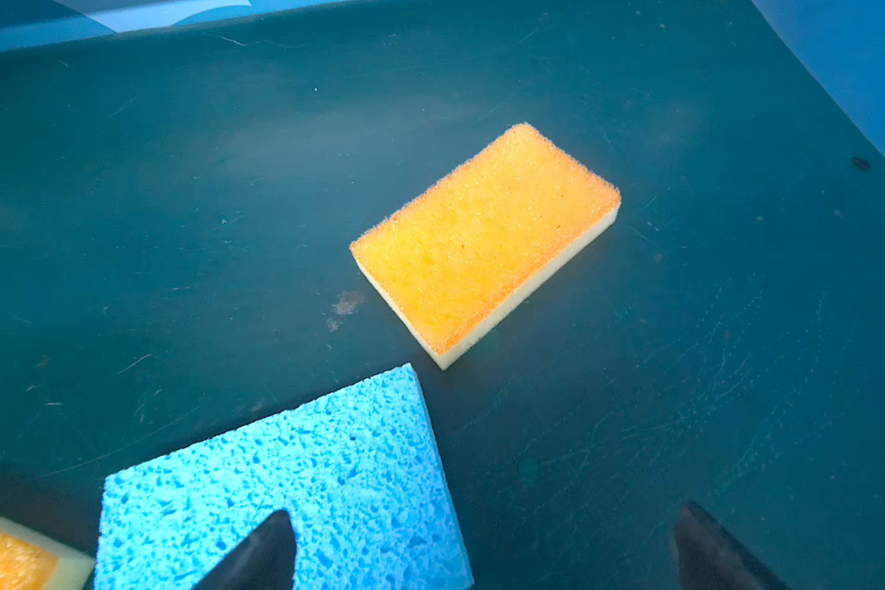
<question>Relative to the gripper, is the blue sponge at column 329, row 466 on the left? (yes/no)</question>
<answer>Yes</answer>
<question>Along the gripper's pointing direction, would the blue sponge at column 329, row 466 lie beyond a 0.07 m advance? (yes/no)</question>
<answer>No</answer>
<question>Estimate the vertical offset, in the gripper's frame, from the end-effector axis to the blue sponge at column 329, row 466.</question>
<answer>0.035 m down</answer>
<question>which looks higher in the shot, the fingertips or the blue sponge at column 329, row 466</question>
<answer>The blue sponge at column 329, row 466</answer>
